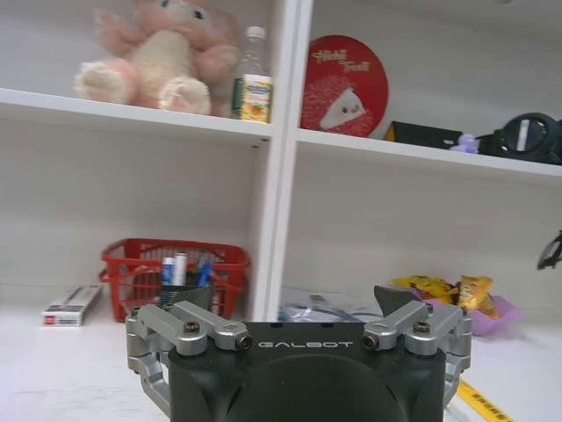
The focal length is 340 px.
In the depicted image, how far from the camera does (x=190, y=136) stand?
2.010 feet

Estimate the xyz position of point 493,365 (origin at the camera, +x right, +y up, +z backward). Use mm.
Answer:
(364, -254, -574)

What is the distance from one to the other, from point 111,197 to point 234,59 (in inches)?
14.49

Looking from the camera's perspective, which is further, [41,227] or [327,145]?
[41,227]

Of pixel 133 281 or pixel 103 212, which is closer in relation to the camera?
pixel 133 281

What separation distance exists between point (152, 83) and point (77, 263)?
404 mm

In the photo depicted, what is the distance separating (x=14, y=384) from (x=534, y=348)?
2.763 ft

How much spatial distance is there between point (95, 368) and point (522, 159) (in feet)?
2.54

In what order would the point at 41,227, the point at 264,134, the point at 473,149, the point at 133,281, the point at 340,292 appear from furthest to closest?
1. the point at 340,292
2. the point at 41,227
3. the point at 473,149
4. the point at 133,281
5. the point at 264,134

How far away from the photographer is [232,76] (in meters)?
0.61

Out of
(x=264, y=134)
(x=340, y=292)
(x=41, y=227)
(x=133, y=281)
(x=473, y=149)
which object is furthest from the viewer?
(x=340, y=292)

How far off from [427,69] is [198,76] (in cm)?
51.8

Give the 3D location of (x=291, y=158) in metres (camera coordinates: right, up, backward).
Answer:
(0.023, 0.083, -0.515)

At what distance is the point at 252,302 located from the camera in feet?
1.82

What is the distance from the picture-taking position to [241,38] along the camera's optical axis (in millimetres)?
696

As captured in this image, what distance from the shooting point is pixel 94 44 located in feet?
2.18

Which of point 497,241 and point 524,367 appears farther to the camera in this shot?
point 497,241

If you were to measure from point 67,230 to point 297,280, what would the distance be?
1.627 feet

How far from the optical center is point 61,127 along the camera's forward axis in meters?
0.67

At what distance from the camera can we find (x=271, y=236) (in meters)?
0.52

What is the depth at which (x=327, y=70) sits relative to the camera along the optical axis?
671 millimetres

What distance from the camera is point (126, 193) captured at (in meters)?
0.70

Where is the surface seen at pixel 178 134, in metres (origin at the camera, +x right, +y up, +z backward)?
(-0.171, 0.139, -0.602)
